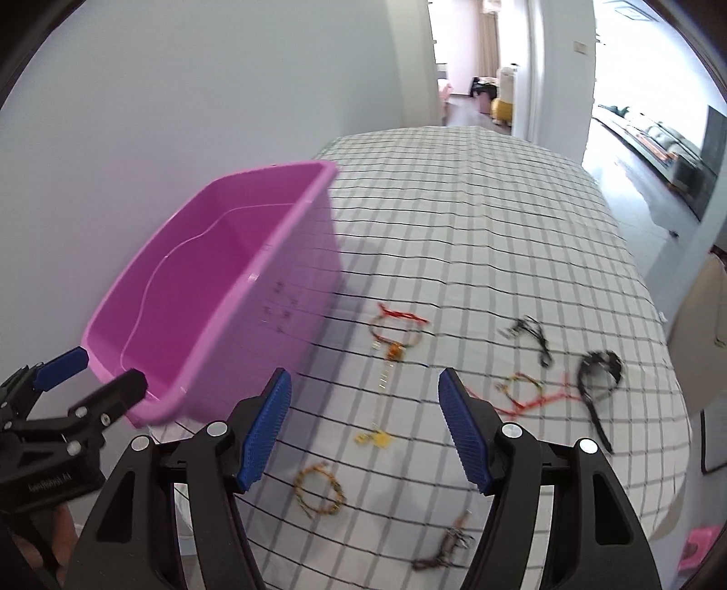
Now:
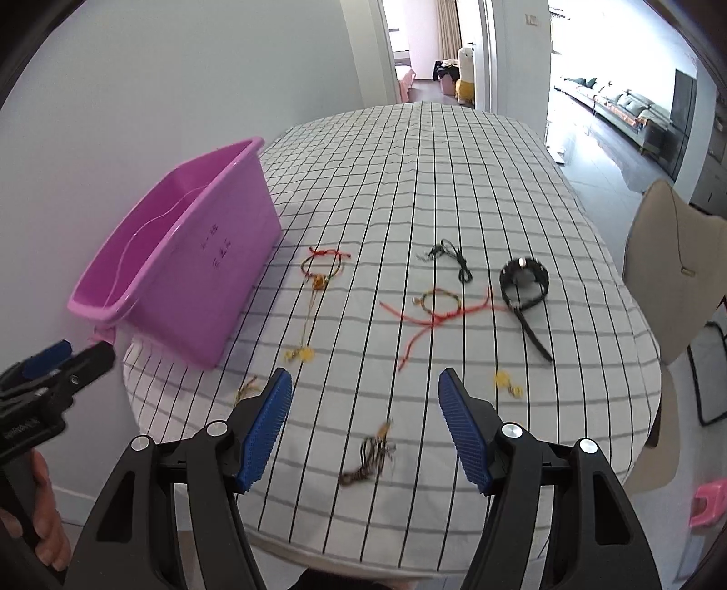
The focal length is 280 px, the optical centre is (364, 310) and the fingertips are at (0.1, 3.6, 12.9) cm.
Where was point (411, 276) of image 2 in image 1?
[493, 355]
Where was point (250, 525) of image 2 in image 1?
out of view
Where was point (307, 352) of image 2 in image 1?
[382, 436]
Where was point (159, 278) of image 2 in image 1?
[217, 351]
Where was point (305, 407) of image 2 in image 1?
[381, 496]
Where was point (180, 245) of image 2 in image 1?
[246, 308]
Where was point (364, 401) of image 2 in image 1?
[441, 493]
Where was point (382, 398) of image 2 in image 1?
[460, 490]
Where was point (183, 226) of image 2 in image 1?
[254, 285]
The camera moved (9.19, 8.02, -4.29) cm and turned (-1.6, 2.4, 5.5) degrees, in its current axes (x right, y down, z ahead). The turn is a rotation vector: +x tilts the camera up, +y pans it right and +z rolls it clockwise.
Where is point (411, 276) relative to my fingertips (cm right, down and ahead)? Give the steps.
Match in image 1: (493, 355)
Lens distortion: too large to triangulate
Estimated depth: about 37.8 cm
Right of the camera = (x - centre x) * depth / focal length = (411 - 364) * 37.8 / 280 = 6.3 cm
Down from the camera = (y - centre y) * depth / focal length = (276 - 310) * 37.8 / 280 = -4.6 cm
From the fingertips = (right, down, depth) - fingertips = (6.3, -4.6, 37.8) - (0.1, 3.6, 12.9) = (6.2, -8.2, 24.9) cm
Between the fingers? no
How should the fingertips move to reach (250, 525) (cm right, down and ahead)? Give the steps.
Match in image 1: out of view, so can't triangulate
Estimated depth: about 22.3 cm
Right of the camera: about -12.8 cm
Down from the camera: about 24.0 cm
From the fingertips = (right, down, depth) - fingertips = (-12.8, 24.0, 22.3) - (0.1, 3.6, 12.9) = (-12.9, 20.4, 9.4) cm
Between the fingers? no
